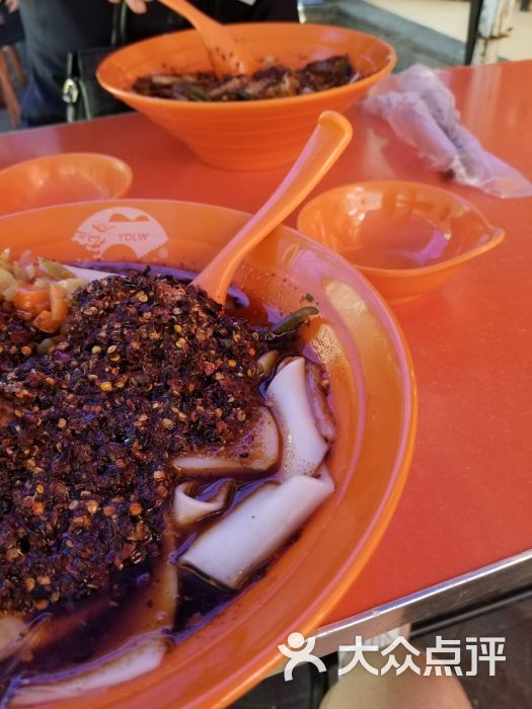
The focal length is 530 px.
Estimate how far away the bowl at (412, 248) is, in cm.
33.0
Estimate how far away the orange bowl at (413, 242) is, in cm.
33.0
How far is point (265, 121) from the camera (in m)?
0.445
